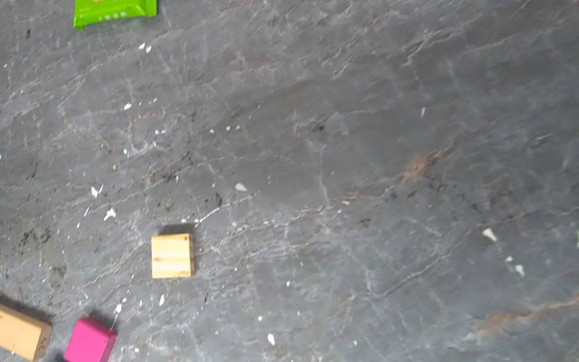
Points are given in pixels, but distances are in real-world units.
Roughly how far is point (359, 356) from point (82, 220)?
0.232 m

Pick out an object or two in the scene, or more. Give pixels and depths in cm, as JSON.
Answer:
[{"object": "tan cube", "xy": [171, 255], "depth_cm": 24.6}]

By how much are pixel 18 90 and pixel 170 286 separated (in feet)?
0.779

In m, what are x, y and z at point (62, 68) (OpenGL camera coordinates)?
(-0.213, 0.101, -0.296)

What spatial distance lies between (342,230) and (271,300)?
68 mm

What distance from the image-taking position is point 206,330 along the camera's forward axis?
0.815ft

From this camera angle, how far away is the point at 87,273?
0.836 ft

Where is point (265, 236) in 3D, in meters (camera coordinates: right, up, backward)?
(-0.020, -0.039, -0.265)

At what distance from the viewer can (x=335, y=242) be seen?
0.265 m

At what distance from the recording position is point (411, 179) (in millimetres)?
276

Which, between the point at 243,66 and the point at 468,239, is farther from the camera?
the point at 243,66

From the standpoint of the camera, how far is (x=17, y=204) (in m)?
0.266

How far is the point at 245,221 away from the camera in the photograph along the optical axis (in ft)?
0.876

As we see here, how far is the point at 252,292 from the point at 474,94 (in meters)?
0.198

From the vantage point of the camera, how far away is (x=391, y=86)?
0.957ft

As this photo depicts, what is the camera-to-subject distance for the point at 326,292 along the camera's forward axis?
0.843ft

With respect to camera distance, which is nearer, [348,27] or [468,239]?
[468,239]
